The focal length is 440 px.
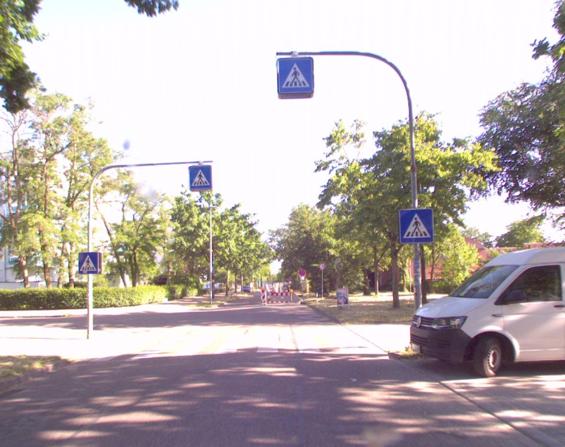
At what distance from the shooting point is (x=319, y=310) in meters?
25.3

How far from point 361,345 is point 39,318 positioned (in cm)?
2129

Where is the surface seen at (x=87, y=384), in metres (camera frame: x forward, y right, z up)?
(7.04, -3.31, -2.68)

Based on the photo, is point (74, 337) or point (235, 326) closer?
point (74, 337)

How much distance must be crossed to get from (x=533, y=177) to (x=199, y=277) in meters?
52.9

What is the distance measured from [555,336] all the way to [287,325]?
10.3 metres

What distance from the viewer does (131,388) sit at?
6.54 m

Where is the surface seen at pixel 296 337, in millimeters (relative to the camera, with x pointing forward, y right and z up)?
(12324, 411, -3268)

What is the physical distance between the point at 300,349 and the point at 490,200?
1824 cm

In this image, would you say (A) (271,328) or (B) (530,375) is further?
(A) (271,328)

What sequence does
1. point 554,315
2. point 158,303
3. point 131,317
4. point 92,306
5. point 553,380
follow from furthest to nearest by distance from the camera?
point 158,303 > point 92,306 > point 131,317 > point 554,315 > point 553,380

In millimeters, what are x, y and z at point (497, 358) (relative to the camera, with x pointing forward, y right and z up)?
(7106, 3556, -2214)

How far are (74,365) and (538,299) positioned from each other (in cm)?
914

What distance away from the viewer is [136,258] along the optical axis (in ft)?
163

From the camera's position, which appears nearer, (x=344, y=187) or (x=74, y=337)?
(x=74, y=337)

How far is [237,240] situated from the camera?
46.7 metres

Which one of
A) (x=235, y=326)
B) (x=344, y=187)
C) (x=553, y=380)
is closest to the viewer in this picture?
(x=553, y=380)

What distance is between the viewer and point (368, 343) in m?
11.0

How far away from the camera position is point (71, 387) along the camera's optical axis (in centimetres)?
686

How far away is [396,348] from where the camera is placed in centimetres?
980

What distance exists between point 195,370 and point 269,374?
1.46 meters

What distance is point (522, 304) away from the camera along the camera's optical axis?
7.11m

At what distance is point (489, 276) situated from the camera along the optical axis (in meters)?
7.70
